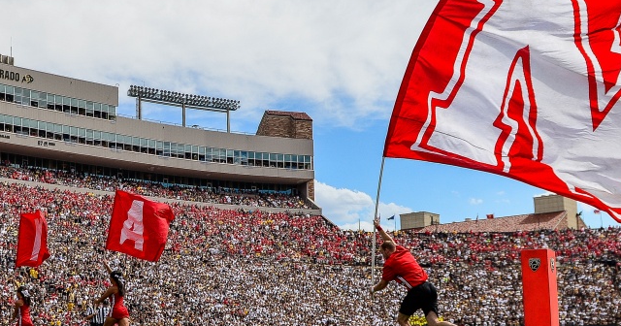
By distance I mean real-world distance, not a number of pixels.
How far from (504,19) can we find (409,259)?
441 centimetres

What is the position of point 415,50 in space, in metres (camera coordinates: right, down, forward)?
(1.16, -1.26, 9.58)

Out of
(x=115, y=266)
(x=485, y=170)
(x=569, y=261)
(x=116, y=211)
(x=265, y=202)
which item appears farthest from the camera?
(x=265, y=202)

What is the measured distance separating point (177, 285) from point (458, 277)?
1779cm

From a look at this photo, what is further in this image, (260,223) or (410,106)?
(260,223)

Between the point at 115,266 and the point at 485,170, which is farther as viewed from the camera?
the point at 115,266

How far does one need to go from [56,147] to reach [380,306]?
25.1 metres

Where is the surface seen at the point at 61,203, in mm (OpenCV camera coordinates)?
(-15021, 2426, 48650)

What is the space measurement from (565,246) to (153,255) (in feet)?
135

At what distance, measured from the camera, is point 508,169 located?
364 inches

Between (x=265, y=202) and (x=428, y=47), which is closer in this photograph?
(x=428, y=47)

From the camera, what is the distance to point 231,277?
151 ft

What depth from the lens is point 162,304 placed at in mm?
39451

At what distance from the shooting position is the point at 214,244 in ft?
166

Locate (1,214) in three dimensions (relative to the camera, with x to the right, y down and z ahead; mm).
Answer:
(-16725, 2804, 43219)

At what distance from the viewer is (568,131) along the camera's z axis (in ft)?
31.8

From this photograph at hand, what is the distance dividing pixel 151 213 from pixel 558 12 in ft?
36.9

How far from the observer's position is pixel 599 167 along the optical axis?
9.61 metres

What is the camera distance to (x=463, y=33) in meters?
9.73

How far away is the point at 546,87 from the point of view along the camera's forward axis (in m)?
9.76

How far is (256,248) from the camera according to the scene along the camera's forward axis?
52.3 meters

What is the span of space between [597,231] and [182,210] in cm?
2702

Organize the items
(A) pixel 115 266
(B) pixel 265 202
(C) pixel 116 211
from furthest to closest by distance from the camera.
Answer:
1. (B) pixel 265 202
2. (A) pixel 115 266
3. (C) pixel 116 211
